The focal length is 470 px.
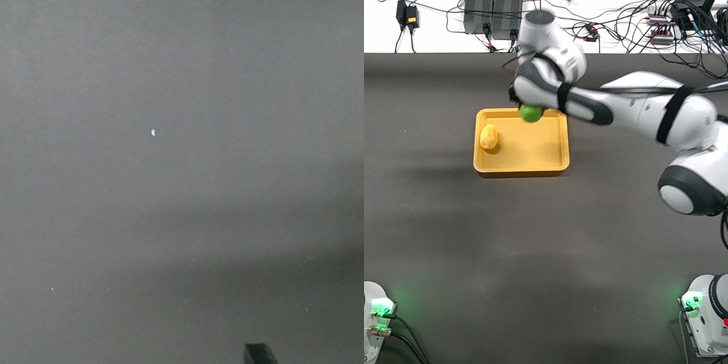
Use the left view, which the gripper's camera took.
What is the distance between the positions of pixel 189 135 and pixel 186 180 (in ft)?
0.167

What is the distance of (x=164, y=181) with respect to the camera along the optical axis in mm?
538

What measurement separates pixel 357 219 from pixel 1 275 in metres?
0.423

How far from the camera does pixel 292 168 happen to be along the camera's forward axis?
551 mm

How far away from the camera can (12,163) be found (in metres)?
0.517

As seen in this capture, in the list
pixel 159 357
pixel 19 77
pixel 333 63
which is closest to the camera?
pixel 19 77

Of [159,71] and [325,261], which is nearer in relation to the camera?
[159,71]

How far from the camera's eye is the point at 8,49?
0.498 metres

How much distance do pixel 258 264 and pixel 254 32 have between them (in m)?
0.263

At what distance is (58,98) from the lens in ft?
1.679

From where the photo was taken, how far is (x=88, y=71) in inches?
20.09

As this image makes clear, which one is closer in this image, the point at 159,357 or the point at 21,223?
the point at 21,223

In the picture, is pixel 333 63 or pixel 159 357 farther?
pixel 159 357

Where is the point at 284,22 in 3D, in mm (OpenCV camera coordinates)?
(109, -172, 524)

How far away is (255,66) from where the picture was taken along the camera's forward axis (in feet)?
1.733

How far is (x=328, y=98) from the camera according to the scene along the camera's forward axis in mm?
542

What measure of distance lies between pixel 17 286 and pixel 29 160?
0.153 m

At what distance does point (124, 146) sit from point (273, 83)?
7.04 inches

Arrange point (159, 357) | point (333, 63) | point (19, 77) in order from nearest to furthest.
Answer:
point (19, 77) → point (333, 63) → point (159, 357)

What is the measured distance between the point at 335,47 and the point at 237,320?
1.092 feet

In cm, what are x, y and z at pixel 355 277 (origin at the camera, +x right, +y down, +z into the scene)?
(20.7, 11.5, 58.0)

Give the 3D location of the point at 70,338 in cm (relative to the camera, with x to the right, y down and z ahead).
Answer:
(-13.7, 19.2, 55.7)

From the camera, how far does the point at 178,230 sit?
549 millimetres
